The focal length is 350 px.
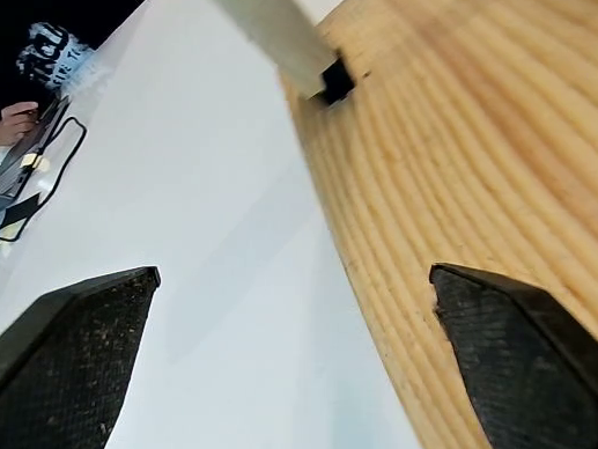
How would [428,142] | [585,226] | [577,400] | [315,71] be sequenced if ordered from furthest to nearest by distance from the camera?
[315,71] → [428,142] → [585,226] → [577,400]

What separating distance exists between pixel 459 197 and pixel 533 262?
2.9 cm

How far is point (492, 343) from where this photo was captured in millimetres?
73

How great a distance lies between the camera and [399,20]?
0.596 feet

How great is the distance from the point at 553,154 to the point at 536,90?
0.02 meters

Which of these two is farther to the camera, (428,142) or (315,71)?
(315,71)

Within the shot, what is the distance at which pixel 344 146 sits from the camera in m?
0.17

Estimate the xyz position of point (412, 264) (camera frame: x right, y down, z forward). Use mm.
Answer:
(40, 14, 125)

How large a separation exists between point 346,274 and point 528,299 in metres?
0.07

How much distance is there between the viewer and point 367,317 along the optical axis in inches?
4.92

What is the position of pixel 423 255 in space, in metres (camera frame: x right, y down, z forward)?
(0.043, 0.011, 0.122)

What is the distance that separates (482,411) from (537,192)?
0.242 ft

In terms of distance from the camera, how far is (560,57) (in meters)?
0.14

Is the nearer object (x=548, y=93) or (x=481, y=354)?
(x=481, y=354)

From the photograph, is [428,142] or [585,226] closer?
[585,226]

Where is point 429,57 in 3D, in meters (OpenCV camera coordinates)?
(0.055, -0.070, 0.158)

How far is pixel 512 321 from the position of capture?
66 millimetres

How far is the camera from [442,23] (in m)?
0.17

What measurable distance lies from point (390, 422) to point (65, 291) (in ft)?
0.31

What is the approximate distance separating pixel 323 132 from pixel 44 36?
0.91 metres

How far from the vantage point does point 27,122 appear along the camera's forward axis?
2.526 ft

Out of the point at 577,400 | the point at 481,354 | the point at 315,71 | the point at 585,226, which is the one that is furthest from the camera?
the point at 315,71

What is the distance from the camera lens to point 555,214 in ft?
0.36
